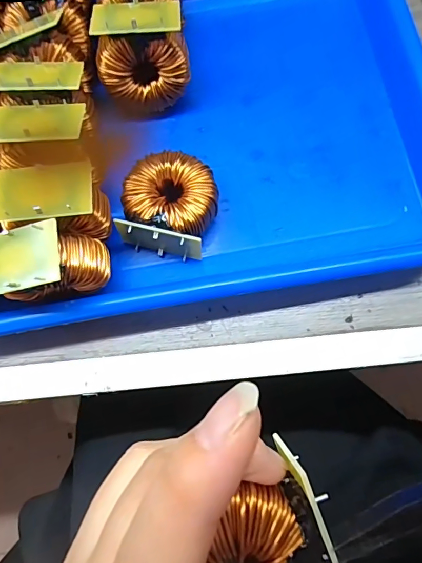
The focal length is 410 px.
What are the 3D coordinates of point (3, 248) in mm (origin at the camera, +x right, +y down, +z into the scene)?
(-99, -16, 196)

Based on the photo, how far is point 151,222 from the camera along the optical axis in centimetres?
23.1

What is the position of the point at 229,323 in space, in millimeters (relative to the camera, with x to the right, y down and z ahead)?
(11, 25, 246)

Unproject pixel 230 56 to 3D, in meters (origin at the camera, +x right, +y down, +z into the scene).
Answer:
(0.014, -0.160, 0.292)

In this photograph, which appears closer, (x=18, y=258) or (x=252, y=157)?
(x=18, y=258)

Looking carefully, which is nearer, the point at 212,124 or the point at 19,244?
the point at 19,244

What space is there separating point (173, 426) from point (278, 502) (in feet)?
0.935

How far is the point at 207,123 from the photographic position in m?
0.277

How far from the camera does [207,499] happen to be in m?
0.074

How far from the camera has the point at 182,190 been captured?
0.241 metres

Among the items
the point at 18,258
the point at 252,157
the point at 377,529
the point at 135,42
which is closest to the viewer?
the point at 377,529

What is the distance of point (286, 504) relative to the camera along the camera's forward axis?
12.1cm

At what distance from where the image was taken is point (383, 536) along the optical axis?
0.115 meters

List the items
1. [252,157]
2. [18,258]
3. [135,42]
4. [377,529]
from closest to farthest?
[377,529]
[18,258]
[135,42]
[252,157]

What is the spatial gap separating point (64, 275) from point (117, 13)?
0.154 meters

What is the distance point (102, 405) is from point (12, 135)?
0.250m

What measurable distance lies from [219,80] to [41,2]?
0.118 meters

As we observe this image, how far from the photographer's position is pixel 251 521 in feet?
0.379

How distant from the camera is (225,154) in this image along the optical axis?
0.271 metres

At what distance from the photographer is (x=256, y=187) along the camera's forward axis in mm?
264

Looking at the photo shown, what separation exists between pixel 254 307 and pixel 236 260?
1.21 inches

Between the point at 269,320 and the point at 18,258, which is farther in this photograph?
the point at 269,320

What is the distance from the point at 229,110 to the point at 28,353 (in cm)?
20.3
